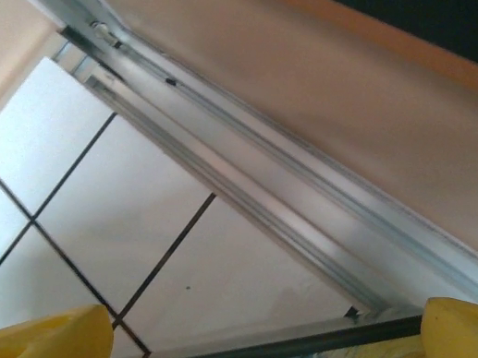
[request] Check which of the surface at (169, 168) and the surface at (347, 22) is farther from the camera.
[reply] In this photo, of the surface at (169, 168) and the surface at (347, 22), the more distant one is the surface at (169, 168).
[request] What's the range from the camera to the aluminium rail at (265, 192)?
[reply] Measured from the camera, the aluminium rail at (265, 192) is 210 mm away.
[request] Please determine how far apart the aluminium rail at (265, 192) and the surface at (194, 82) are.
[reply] Measured point to point, the aluminium rail at (265, 192) and the surface at (194, 82) are 91 mm apart.
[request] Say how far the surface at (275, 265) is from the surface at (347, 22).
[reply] The surface at (275, 265) and the surface at (347, 22) are 131 mm apart.
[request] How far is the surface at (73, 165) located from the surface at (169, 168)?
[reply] Measured point to point, the surface at (73, 165) and the surface at (169, 168) are 78 mm apart.
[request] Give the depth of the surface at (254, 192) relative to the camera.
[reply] The camera is separated from the surface at (254, 192) by 213 mm.
